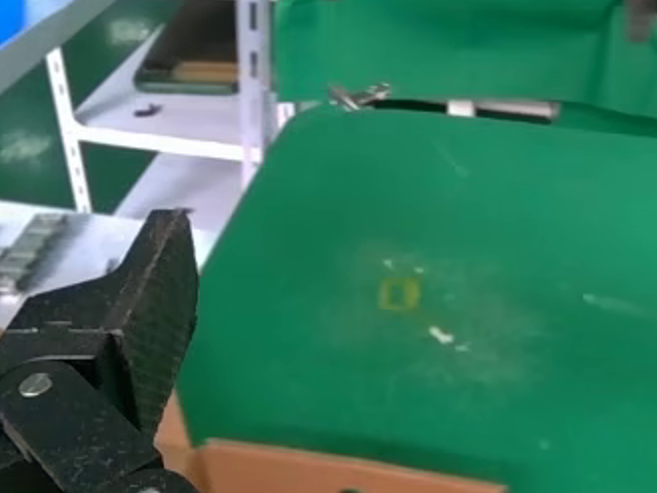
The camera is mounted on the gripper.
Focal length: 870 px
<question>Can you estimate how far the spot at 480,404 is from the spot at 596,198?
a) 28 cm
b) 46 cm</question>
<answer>a</answer>
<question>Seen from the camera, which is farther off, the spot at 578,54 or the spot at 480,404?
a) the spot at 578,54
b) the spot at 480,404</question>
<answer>a</answer>
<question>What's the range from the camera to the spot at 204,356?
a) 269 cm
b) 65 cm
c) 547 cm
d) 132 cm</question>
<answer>b</answer>
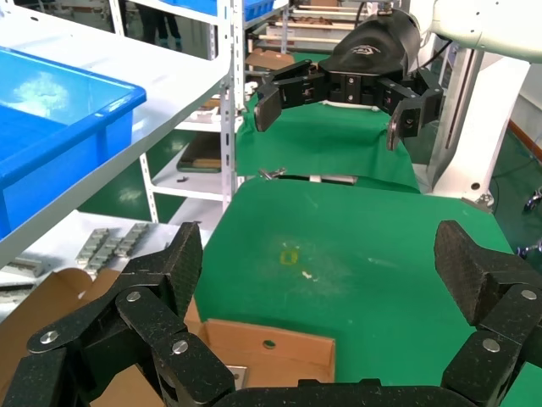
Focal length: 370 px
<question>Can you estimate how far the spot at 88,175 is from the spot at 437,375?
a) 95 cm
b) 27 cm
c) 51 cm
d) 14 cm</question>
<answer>c</answer>
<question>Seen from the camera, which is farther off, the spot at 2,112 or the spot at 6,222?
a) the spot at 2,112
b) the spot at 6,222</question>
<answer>a</answer>
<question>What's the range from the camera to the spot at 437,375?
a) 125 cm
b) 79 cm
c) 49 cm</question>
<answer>c</answer>
